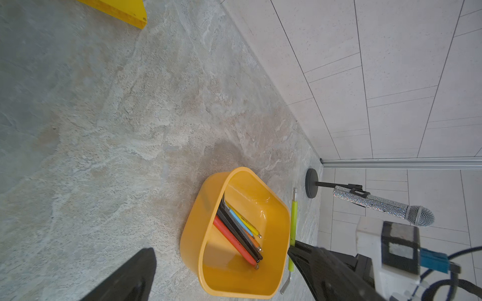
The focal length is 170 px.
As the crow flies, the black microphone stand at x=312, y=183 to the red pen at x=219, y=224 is 19.7 inches.
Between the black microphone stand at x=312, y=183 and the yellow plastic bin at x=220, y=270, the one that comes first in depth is the yellow plastic bin.
